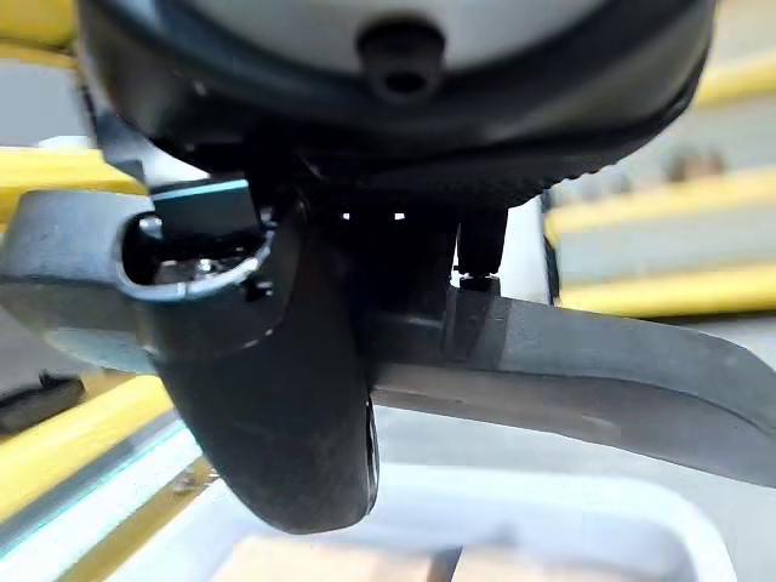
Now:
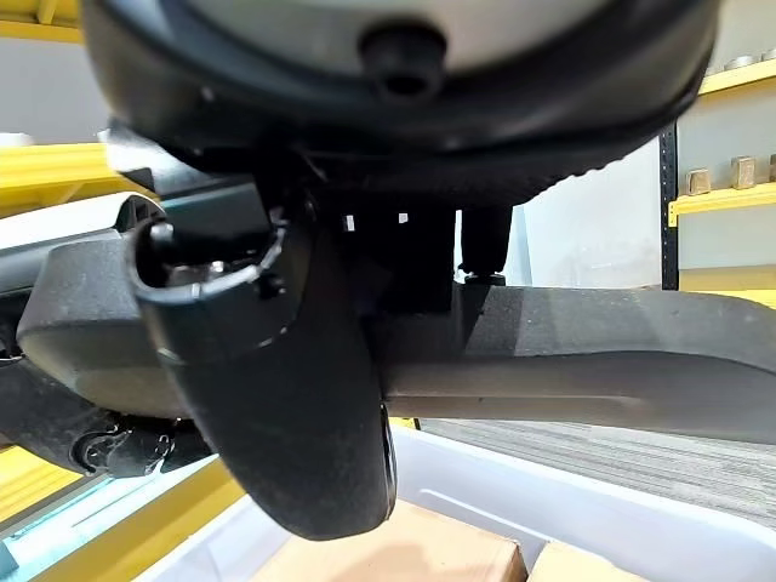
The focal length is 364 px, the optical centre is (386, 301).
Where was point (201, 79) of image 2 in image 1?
on the gripper
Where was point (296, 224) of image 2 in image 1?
on the gripper
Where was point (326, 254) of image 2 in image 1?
on the gripper
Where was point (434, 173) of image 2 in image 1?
on the gripper
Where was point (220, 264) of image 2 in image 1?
moved
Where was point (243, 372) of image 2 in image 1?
on the gripper
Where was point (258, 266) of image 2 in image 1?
moved
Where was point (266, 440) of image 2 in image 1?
on the gripper
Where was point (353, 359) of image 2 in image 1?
on the gripper
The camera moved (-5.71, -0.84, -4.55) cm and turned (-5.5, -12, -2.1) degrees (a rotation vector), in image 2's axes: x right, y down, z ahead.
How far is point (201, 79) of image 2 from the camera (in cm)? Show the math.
Same point in image 1: it moves with the camera, so can't triangulate
Depth by eye ≈ 5.0 cm
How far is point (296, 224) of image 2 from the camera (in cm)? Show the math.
Same point in image 1: it moves with the camera, so can't triangulate
Depth by eye ≈ 6.7 cm
